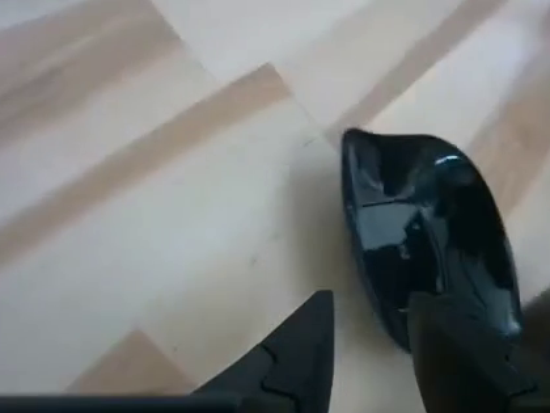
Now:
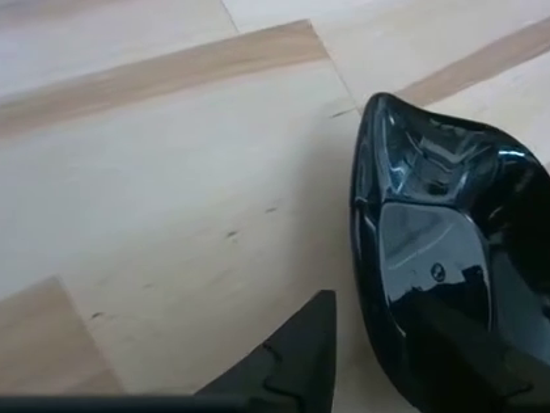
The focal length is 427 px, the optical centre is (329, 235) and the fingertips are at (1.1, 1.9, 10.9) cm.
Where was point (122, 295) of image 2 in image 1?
[188, 328]
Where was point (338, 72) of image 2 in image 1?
[301, 105]
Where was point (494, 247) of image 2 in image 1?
[440, 227]
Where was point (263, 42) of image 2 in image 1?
[240, 91]
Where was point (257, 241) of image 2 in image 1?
[272, 261]
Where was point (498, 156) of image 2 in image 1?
[439, 161]
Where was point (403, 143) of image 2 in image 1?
[369, 163]
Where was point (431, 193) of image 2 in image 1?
[392, 194]
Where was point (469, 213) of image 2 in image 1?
[420, 204]
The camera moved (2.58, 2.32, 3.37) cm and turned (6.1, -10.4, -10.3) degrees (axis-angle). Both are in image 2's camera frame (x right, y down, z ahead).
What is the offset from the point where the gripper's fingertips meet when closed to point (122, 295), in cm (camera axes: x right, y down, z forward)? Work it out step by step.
Match in image 1: (188, 328)
Lens distortion: small
Without the rotation = (188, 328) rotated by (-6.1, 10.4, 10.3) degrees = (249, 352)
Parallax in x = 249 − 122 = 127 px
Pixels from centre = 249 − 329 = -80 px
Depth = (focal length × move right − pixels from centre × move ahead) / parallax = (427 × 2.58 − (-80) × 3.37) / 127 = (1101.66 − (-269.6)) / 127 = 1371.26 / 127 = 10.8 cm
Right of the camera = (x − centre x) × depth / focal length = (122 − 329) × 10.8 / 427 = -5.2 cm
Down from the camera = (y − centre y) × depth / focal length = (295 − 235) × 10.8 / 427 = 1.5 cm
From the fingertips = (right, down, depth) − fingertips = (-5.2, 1.5, 10.8) − (1.1, 1.9, 10.9) = (-6.3, -0.4, -0.1) cm
Between the fingers? no
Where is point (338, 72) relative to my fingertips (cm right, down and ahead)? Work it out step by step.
Match in image 1: (301, 105)
Lens distortion: small
Without the rotation = (301, 105) rotated by (-6.1, 10.4, 10.3) degrees = (397, 156)
Parallax in y = 156 − 72 = 84 px
Pixels from centre = 156 − 235 = -79 px
Depth = (focal length × move down − pixels from centre × move ahead) / parallax = (427 × 2.32 − (-79) × 3.37) / 84 = (990.64 − (-266.23)) / 84 = 1256.87 / 84 = 15.0 cm
Right of the camera = (x − centre x) × depth / focal length = (338 − 329) × 15.0 / 427 = 0.3 cm
Down from the camera = (y − centre y) × depth / focal length = (72 − 235) × 15.0 / 427 = -5.7 cm
From the fingertips = (right, down, depth) − fingertips = (0.3, -5.7, 15.0) − (1.1, 1.9, 10.9) = (-0.8, -7.6, 4.1) cm
Between the fingers? no
